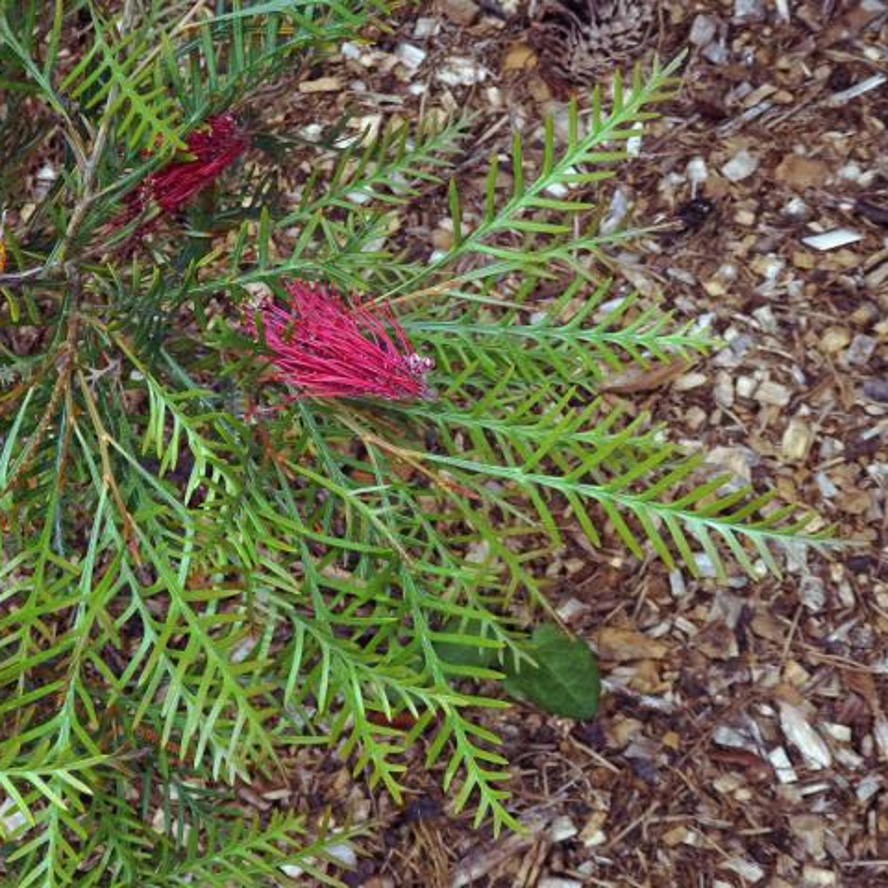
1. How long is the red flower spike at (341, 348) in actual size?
6.8 centimetres
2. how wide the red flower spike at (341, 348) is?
3.6 centimetres
